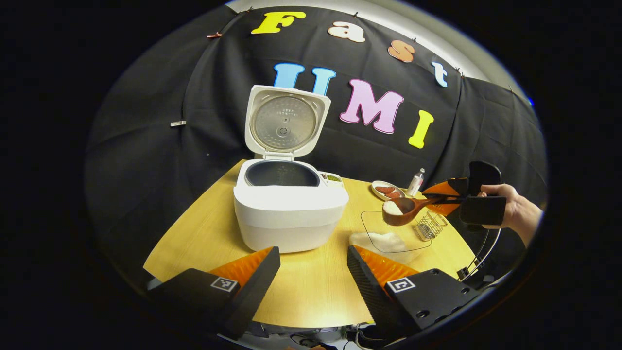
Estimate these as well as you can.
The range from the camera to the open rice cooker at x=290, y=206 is 262 millimeters.
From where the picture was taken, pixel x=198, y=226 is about 343 millimeters away.
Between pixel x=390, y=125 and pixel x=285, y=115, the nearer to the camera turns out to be pixel x=285, y=115.
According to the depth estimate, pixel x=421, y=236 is 460 millimeters from the camera.
